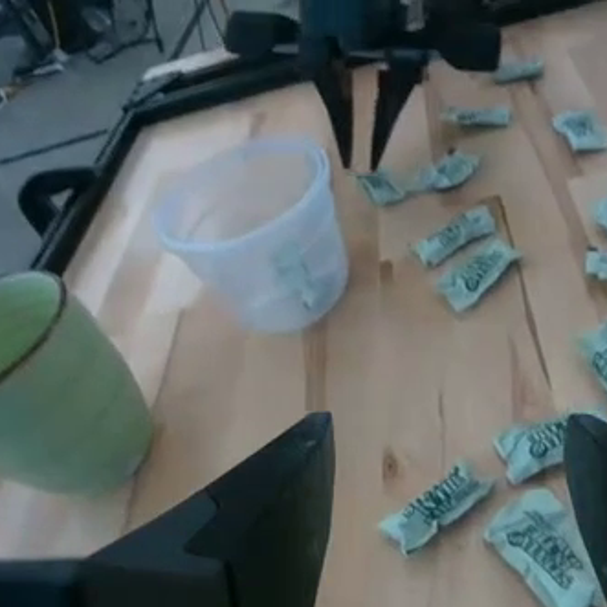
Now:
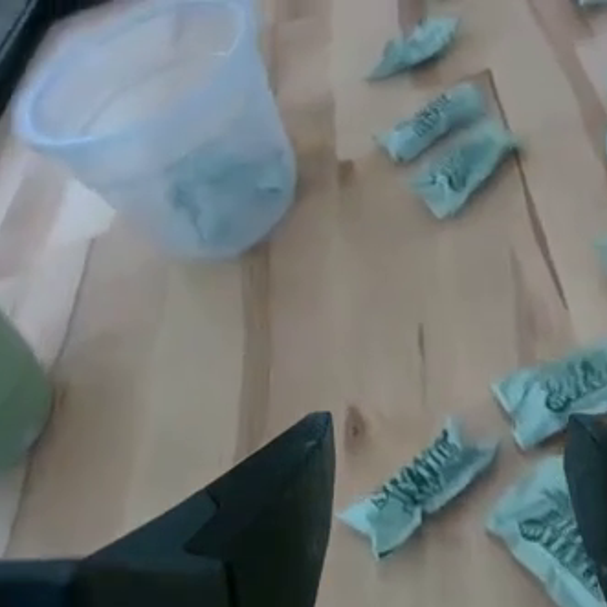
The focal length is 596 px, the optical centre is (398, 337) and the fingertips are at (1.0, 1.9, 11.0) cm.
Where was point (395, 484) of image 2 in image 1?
[419, 502]
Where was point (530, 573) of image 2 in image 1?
[513, 568]
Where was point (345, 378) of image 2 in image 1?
[382, 428]
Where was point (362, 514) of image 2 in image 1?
[395, 523]
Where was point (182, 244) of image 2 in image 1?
[258, 322]
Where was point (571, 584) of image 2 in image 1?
[541, 575]
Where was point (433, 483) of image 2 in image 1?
[447, 503]
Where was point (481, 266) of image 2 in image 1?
[487, 349]
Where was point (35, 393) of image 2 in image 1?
[143, 430]
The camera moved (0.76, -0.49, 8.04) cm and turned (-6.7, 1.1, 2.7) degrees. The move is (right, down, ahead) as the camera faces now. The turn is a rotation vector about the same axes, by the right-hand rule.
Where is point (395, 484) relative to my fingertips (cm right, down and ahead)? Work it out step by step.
In image 1: (419, 502)
Lens distortion: small
With the camera's turn undone = (419, 502) rotated by (6.7, -1.1, -2.7) degrees = (413, 428)
Parallax in y = 428 - 484 = -56 px
Pixels from centre = 428 - 337 = 91 px
Depth = (focal length * move down - pixels from centre * move ahead) / parallax = (596 * (-0.49) - 91 * 8.04) / (-56) = (-292.04 - 731.64) / (-56) = -1023.68 / (-56) = 18.3 cm
Right of the camera = (x - centre x) * depth / focal length = (395 - 398) * 18.3 / 596 = -0.1 cm
Down from the camera = (y - centre y) * depth / focal length = (484 - 337) * 18.3 / 596 = 4.5 cm
Offset = (right, down, depth) - fingertips = (-0.1, 4.5, 18.3) - (1.0, 1.9, 11.0) = (-1.1, 2.6, 7.3) cm
Between the fingers? no
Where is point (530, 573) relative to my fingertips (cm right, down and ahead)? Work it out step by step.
In image 1: (513, 568)
Lens distortion: small
With the camera's turn undone = (513, 568) rotated by (6.7, -1.1, -2.7) degrees = (506, 485)
Parallax in y = 485 - 573 = -88 px
Pixels from centre = 485 - 337 = 148 px
Depth = (focal length * move down - pixels from centre * move ahead) / parallax = (596 * (-0.49) - 148 * 8.04) / (-88) = (-292.04 - 1189.92) / (-88) = -1481.96 / (-88) = 16.8 cm
Right of the camera = (x - centre x) * depth / focal length = (530 - 398) * 16.8 / 596 = 3.7 cm
Down from the camera = (y - centre y) * depth / focal length = (573 - 337) * 16.8 / 596 = 6.7 cm
Offset = (right, down, depth) - fingertips = (3.7, 6.7, 16.8) - (1.0, 1.9, 11.0) = (2.7, 4.8, 5.8) cm
Between the fingers? no
